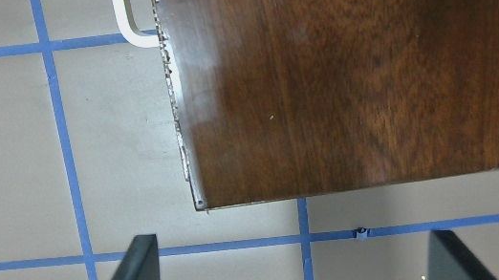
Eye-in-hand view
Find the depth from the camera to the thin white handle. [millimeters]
282mm.
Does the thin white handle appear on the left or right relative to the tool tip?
Left.
